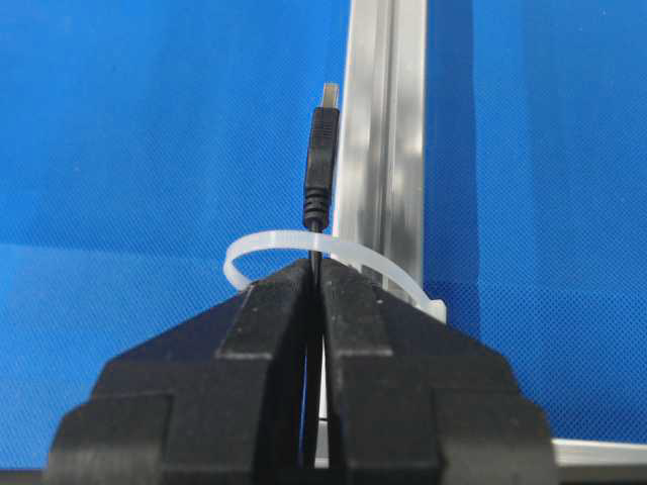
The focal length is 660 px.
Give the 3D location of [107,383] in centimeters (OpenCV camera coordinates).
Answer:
(-2.5, 1.5, 7.7)

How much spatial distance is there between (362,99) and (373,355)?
0.524 ft

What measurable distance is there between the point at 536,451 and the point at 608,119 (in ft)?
0.735

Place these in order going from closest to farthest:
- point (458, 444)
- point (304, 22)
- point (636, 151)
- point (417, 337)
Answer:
point (458, 444) < point (417, 337) < point (636, 151) < point (304, 22)

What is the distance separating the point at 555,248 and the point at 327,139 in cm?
10.9

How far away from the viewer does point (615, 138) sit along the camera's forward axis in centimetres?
25.3

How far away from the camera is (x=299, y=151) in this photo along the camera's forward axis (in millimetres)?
260

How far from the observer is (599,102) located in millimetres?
261

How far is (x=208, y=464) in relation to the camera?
0.064 meters

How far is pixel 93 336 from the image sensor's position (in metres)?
0.229

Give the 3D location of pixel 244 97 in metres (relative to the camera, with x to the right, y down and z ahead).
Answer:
(-0.031, -0.064, 0.274)

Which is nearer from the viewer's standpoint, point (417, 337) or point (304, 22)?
point (417, 337)

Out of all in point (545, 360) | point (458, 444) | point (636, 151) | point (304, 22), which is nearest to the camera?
point (458, 444)

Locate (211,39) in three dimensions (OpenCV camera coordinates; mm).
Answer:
(-47, -93, 289)

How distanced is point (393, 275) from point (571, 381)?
3.47 inches

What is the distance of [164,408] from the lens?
0.234ft

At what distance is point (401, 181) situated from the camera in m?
0.214

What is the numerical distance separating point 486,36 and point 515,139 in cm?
5.4

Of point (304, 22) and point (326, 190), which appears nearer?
point (326, 190)

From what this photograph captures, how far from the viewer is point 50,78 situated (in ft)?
0.933

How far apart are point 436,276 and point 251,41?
0.135 meters

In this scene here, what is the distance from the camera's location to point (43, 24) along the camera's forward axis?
0.980ft

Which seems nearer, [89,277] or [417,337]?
[417,337]
